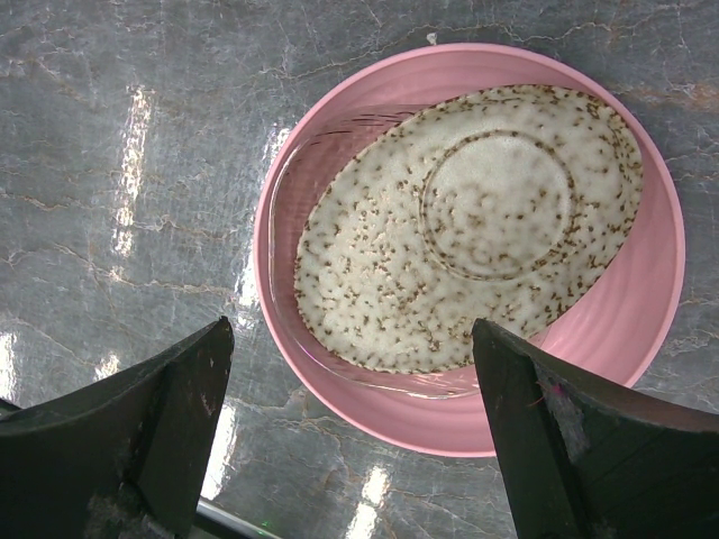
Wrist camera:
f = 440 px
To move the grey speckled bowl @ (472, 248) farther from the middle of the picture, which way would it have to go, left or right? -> Right.
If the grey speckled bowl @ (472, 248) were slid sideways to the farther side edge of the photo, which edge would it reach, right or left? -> Left.
